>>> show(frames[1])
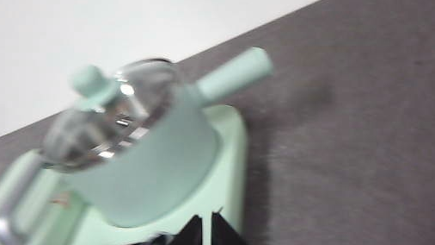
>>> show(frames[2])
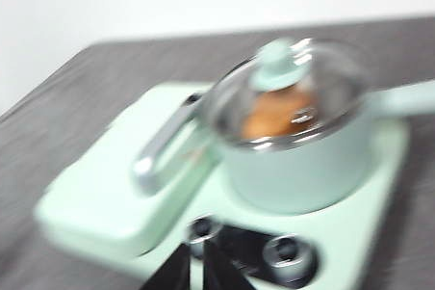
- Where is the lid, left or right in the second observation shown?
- Right
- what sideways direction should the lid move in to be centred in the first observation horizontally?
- Right
